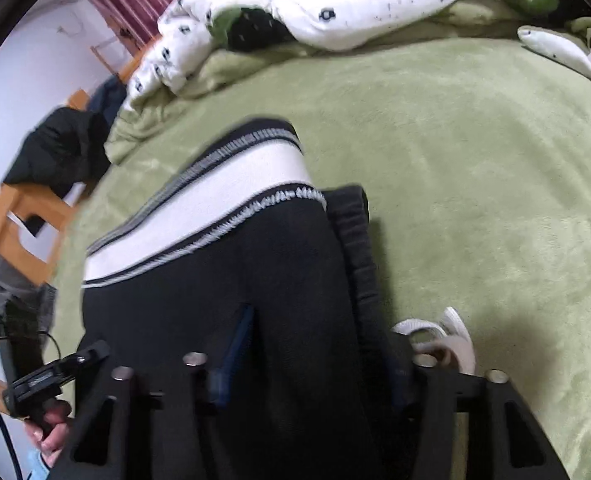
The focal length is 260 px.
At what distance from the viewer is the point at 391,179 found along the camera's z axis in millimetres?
168

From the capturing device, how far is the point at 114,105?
0.734 metres

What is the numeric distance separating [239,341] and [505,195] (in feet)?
0.559

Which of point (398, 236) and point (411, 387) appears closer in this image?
point (411, 387)

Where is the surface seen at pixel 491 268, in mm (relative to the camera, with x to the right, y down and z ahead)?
(104, 15, 107)

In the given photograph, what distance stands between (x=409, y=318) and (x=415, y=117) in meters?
0.172

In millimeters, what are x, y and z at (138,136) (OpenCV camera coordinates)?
(-461, -300, 599)

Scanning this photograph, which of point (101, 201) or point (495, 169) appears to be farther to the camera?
point (101, 201)

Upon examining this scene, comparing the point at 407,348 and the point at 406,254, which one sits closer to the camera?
the point at 407,348

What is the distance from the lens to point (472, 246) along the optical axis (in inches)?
4.68

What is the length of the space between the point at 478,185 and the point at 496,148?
0.146ft

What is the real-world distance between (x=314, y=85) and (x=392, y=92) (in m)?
0.119

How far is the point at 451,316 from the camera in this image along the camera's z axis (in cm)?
10.6

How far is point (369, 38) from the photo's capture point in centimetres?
29.0

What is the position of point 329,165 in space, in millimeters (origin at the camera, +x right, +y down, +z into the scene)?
(28, -62, 203)

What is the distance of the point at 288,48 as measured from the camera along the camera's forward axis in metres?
0.383

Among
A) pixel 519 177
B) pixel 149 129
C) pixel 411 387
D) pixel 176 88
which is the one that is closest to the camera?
pixel 411 387

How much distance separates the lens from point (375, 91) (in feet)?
0.768

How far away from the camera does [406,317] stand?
0.119 m

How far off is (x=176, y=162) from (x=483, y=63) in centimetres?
46.3

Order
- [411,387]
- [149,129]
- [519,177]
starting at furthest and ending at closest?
1. [149,129]
2. [519,177]
3. [411,387]

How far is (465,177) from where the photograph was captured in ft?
0.461

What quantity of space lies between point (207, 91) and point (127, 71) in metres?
0.586
